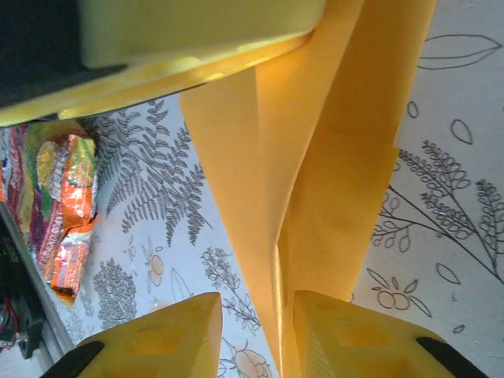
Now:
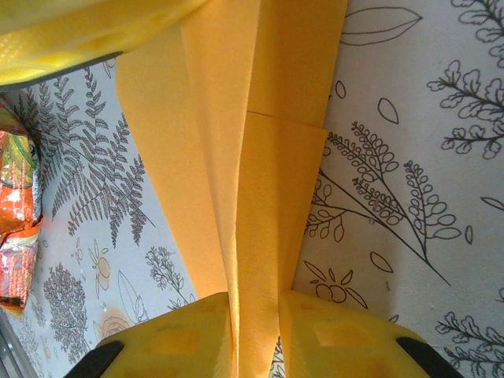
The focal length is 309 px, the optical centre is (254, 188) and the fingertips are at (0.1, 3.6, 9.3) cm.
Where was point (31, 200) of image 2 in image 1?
[90, 198]
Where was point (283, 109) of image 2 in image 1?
[354, 126]
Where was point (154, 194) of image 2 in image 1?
[213, 198]
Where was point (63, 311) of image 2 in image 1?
[112, 303]
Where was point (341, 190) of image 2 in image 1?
[408, 204]
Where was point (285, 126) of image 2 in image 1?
[355, 142]
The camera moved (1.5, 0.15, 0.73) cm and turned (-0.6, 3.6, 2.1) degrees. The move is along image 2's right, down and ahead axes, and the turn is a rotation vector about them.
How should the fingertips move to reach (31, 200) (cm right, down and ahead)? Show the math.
Match in image 1: (90, 198)
Lens distortion: small
With the camera's turn undone = (90, 198) rotated by (0.6, -3.6, -2.1) degrees = (65, 202)
Disparity in x = 65 − 31 = 34 px
Pixels from centre = 65 − 254 = -189 px
Depth = (focal length × move right − pixels from centre × move ahead) ÷ disparity = (309 × 1.5 − (-189) × 0.73) ÷ 34 = (463.5 − (-137.97)) ÷ 34 = 601.47 ÷ 34 = 17.7 cm
Right of the camera ≈ -13.0 cm
Down from the camera ≈ 0.7 cm
From the fingertips = (right, down, depth) − fingertips = (-13.0, 0.7, 17.7) − (0.1, 3.6, 9.3) = (-13.1, -2.9, 8.4) cm
Is that point where the fingertips would close? no
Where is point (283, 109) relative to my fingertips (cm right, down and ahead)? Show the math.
Match in image 1: (354, 126)
Lens distortion: small
With the camera's turn undone = (354, 126) rotated by (0.6, -3.6, -2.1) degrees = (331, 121)
Disparity in x = 331 − 283 = 48 px
Pixels from centre = 331 − 254 = 77 px
Depth = (focal length × move right − pixels from centre × move ahead) ÷ disparity = (309 × 1.5 − 77 × 0.73) ÷ 48 = (463.5 − 56.21) ÷ 48 = 407.29 ÷ 48 = 8.5 cm
Right of the camera = (x − centre x) × depth ÷ focal length = (283 − 254) × 8.5 ÷ 309 = 0.8 cm
Down from the camera = (y − centre y) × depth ÷ focal length = (109 − 188) × 8.5 ÷ 309 = -2.2 cm
From the fingertips = (right, down, depth) − fingertips = (0.8, -2.2, 8.5) − (0.1, 3.6, 9.3) = (0.7, -5.8, -0.8) cm
Is that point where the fingertips would close? no
